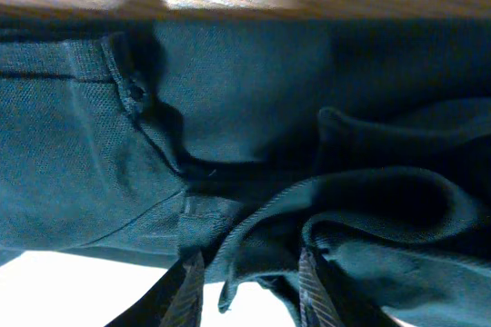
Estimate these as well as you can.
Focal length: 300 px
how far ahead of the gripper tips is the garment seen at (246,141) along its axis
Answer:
48 mm
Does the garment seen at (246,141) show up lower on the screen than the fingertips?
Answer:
no
